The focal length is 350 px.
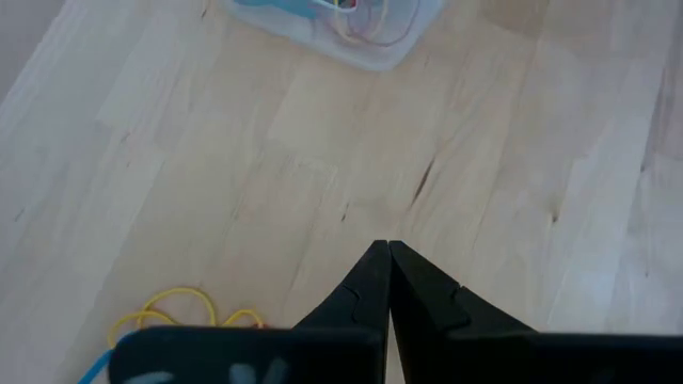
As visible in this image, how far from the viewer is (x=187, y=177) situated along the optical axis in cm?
19.6

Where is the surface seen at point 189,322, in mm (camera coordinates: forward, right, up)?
(184, -83, -68)

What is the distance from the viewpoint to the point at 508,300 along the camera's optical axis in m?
0.205

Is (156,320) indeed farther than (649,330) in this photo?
No

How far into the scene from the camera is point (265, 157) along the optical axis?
20.3cm

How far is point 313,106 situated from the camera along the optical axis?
0.211 meters

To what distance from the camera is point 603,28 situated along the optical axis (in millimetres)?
244

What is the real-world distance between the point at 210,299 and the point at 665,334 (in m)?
0.276

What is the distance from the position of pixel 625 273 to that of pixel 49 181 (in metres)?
0.346

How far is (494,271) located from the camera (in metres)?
0.207

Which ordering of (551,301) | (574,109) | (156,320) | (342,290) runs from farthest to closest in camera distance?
(574,109)
(551,301)
(156,320)
(342,290)

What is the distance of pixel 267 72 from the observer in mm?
211

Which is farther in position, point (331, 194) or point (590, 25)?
point (590, 25)

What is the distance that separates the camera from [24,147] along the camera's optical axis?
0.188 metres

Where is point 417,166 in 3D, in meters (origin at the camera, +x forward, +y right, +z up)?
(0.212, 0.045, 0.018)

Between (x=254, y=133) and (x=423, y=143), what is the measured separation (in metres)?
0.103

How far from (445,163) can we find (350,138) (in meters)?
0.061

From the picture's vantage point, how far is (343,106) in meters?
0.213

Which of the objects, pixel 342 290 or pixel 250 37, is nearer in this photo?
pixel 342 290

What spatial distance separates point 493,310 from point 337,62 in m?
0.189

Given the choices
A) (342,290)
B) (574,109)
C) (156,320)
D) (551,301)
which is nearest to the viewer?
(342,290)

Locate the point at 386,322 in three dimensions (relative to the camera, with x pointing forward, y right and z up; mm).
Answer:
(62, 8, -23)

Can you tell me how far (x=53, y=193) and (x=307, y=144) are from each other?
141 mm
